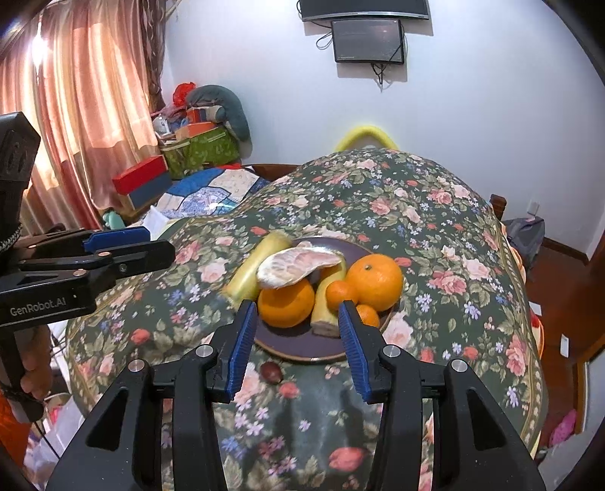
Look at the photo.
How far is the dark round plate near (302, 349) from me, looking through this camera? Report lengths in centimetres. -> 22.8 centimetres
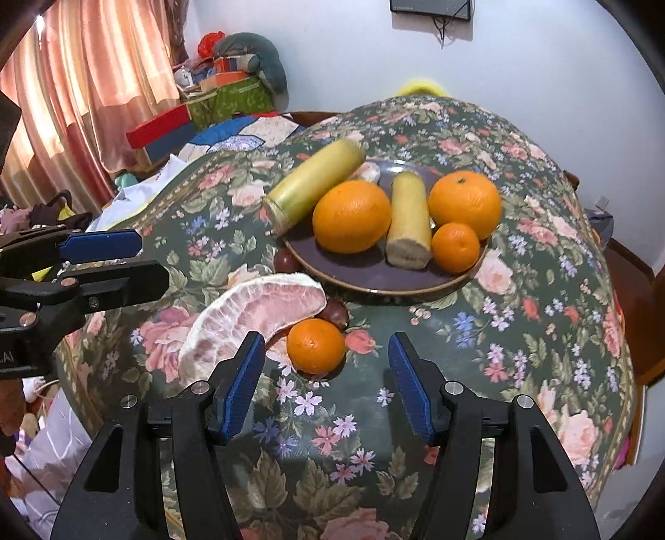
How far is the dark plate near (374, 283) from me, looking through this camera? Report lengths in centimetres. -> 18.1 centimetres
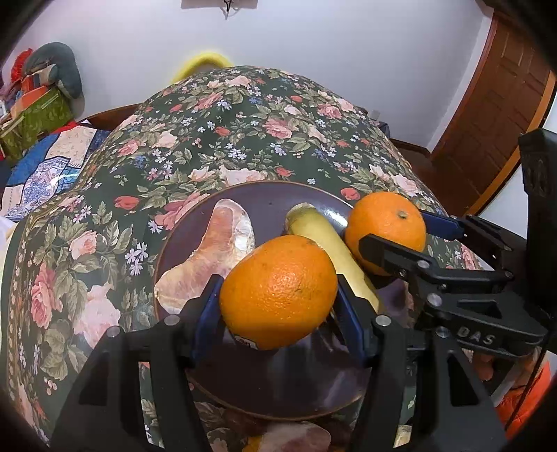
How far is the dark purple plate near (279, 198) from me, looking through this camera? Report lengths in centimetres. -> 19.3 centimetres
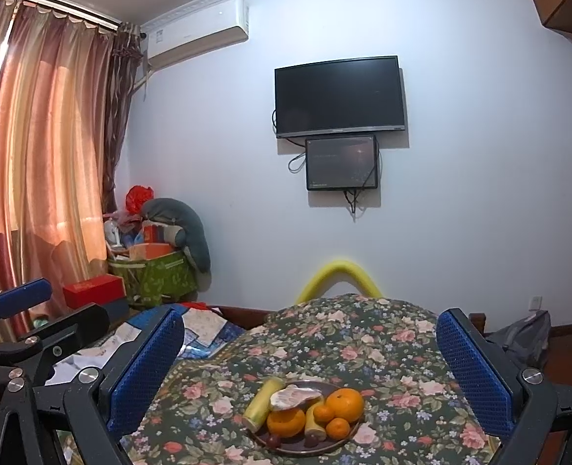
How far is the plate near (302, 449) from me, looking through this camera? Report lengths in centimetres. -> 37.5 centimetres
